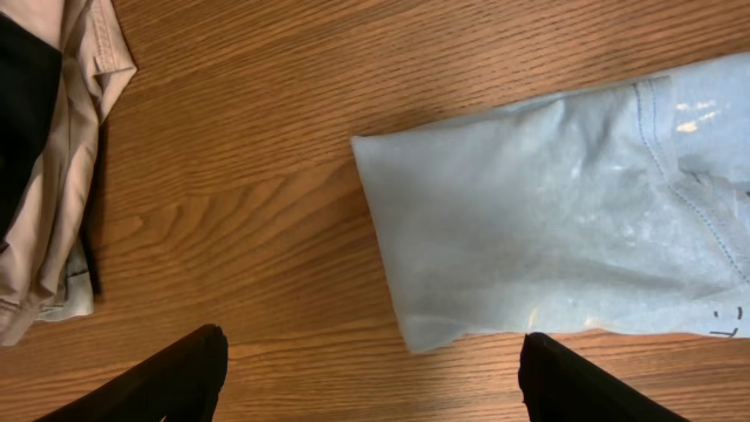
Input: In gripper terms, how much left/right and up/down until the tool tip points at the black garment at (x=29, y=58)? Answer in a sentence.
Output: I'd say 21.3 cm left and 5.5 cm up.
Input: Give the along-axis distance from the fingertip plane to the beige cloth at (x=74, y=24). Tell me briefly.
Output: Around 21.8 cm forward.
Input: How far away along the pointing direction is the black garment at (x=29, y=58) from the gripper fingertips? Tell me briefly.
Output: Estimated 17.8 cm.
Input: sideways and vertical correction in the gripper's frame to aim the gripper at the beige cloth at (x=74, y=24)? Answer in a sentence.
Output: Move 20.8 cm left and 7.4 cm up.
